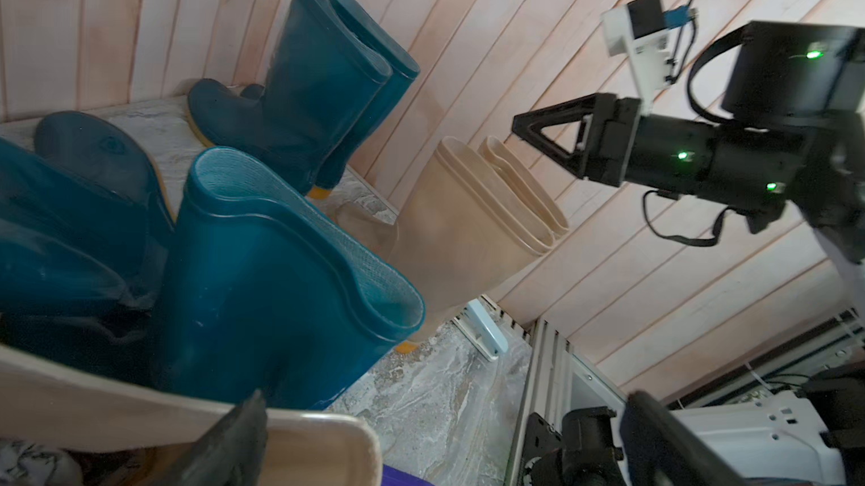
- Lateral shift needed to align the end effector with the dark teal boot located at x=326, y=75? Report lengths in m. Positive means right.
= -0.142
- Looking at the image, how far left or right of the fingertips is the blue boot located at x=281, y=309? Report lengths in m. Use signs: + is right.
= -0.103
- The dark teal boot located at x=326, y=75: still ahead of the fingertips after they advance 0.97 m in the direction they face?
= No
